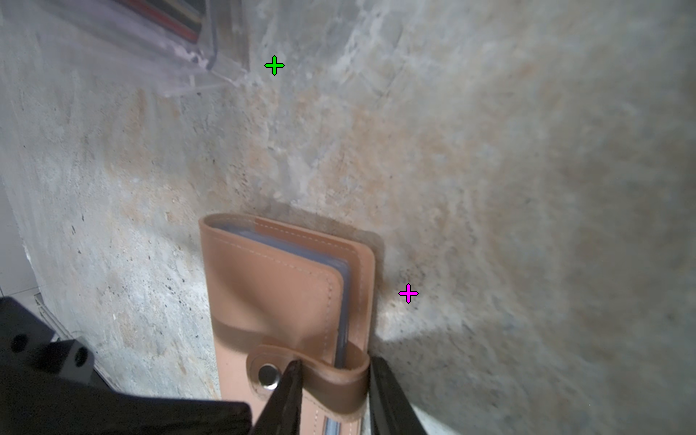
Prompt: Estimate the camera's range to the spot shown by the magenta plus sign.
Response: 8.2 cm

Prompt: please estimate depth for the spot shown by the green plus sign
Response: 8.9 cm

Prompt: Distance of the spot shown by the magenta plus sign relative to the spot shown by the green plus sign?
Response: 9.0 cm

